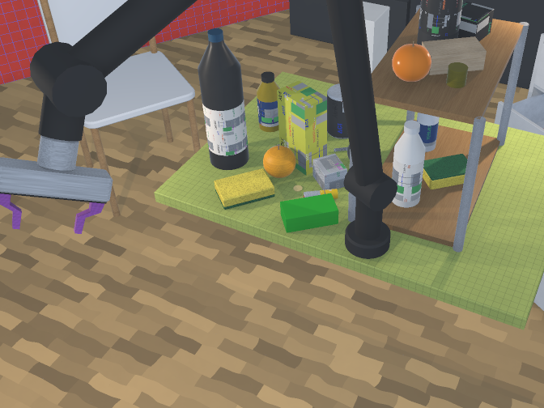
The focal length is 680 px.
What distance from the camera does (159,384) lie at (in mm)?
2190

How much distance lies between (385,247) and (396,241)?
0.048 metres

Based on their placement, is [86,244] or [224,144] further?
[86,244]

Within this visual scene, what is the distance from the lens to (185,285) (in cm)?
251.3

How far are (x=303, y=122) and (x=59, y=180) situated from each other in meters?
0.673

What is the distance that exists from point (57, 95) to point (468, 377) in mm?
1737

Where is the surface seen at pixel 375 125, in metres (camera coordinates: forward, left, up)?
(1.107, -0.168, 0.127)

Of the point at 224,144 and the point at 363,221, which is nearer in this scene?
the point at 363,221

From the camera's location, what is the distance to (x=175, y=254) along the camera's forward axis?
263.9cm

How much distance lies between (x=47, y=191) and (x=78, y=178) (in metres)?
0.039

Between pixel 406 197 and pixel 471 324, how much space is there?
43.58 inches

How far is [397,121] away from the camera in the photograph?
164.1cm

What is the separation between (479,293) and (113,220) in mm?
1895

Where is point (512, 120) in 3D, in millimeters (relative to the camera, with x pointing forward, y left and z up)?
(2121, -759, 264)

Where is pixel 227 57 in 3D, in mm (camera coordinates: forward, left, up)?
(1374, 88, 292)

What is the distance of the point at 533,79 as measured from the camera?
7.221 feet

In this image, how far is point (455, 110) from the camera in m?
1.132

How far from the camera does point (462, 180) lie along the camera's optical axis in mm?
1419

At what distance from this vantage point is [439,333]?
2279mm

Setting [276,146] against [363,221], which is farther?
[276,146]

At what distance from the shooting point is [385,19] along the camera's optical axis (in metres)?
2.826

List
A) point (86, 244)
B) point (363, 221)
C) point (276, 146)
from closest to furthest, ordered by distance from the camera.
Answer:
1. point (363, 221)
2. point (276, 146)
3. point (86, 244)

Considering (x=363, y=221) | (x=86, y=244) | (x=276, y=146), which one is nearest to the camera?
(x=363, y=221)
